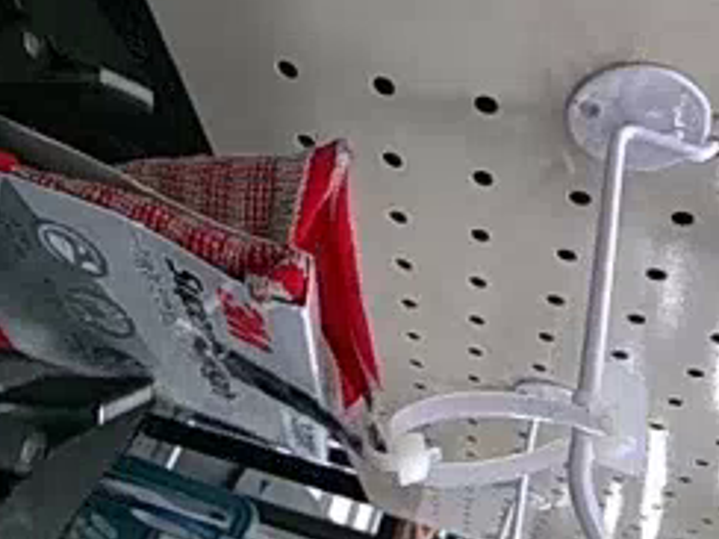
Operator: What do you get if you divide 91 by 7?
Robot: Dividing 91 by 7 gives 13.
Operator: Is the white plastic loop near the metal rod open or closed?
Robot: It is closed into a loop around the rod.
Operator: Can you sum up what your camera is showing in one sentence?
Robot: A grey printed card with red checked fabric behind it is beside a white loop and a white metal hook, in front of a pale panel full of holes.
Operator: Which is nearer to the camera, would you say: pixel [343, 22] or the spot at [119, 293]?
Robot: The spot at [119, 293] is in front.
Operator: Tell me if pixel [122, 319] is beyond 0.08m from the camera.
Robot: Yes
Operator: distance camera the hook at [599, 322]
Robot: It's roughly 0.125m from the lens.
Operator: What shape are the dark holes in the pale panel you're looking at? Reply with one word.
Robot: Round
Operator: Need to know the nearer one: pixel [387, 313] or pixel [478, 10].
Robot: pixel [478, 10]
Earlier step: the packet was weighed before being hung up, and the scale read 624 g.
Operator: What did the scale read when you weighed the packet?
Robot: It read 624 g.
